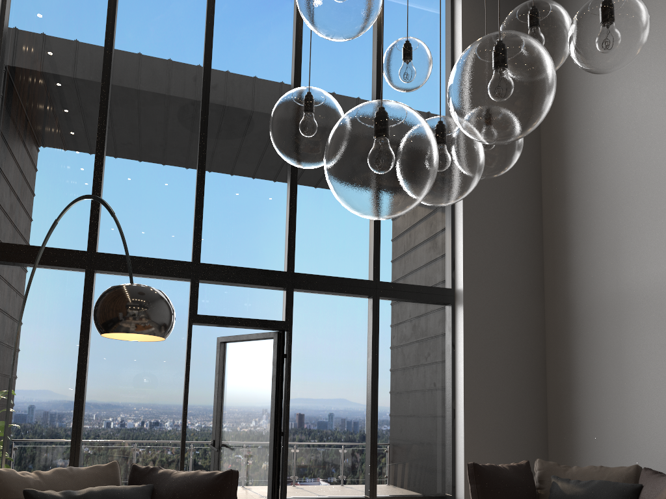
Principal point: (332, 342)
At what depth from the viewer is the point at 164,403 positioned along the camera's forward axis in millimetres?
4904

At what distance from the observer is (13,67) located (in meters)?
4.85

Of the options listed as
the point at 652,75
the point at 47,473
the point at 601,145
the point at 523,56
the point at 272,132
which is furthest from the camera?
the point at 601,145

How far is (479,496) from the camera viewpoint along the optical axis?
4084mm

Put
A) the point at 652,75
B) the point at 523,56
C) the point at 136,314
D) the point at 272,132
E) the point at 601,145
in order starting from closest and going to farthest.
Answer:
the point at 523,56 < the point at 272,132 < the point at 136,314 < the point at 652,75 < the point at 601,145

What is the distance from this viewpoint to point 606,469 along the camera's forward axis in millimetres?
4359

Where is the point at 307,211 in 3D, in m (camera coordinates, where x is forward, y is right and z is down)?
(5.51, -0.25, -1.27)

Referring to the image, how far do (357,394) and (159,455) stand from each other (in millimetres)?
1869

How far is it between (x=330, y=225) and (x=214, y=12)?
2308mm

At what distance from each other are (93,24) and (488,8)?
403 centimetres

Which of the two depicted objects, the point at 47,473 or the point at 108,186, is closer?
the point at 47,473

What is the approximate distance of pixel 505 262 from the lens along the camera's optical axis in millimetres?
5820

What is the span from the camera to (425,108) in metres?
6.06

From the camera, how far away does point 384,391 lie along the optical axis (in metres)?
5.54

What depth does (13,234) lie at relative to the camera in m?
4.70

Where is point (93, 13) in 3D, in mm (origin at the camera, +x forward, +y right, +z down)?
(5111, -2152, -2949)

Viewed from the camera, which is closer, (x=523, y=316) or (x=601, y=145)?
(x=601, y=145)

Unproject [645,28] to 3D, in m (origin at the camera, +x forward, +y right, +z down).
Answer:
(1.36, 0.74, -0.75)

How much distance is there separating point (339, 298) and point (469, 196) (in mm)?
1717

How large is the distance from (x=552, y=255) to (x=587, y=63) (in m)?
4.70

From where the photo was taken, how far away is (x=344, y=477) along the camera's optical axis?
5.31 metres

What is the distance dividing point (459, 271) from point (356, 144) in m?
4.80

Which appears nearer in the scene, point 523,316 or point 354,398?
point 354,398
